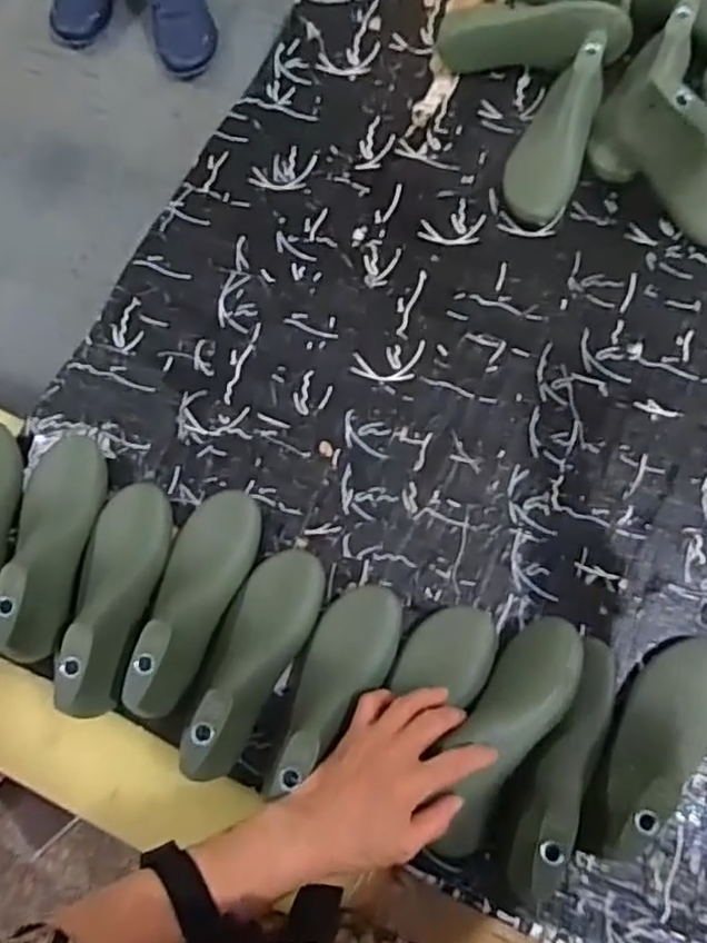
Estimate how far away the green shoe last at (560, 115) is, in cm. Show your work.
Edge pixels: (606, 33), (517, 220)
Actual size ≈ 20.4 cm
Apparent size = √((606 - 517)² + (220 - 33)²) = 207 px
Focal length ≈ 730 px
Distance from the camera = focal length × actual size / apparent size = 730 × 20.4 / 207 = 71.9 cm
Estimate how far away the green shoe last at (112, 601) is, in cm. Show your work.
Edge pixels: (150, 484), (72, 716)
Actual size ≈ 20.1 cm
Apparent size = √((150 - 72)² + (716 - 484)²) = 245 px
Distance from the camera = focal length × actual size / apparent size = 730 × 20.1 / 245 = 59.9 cm
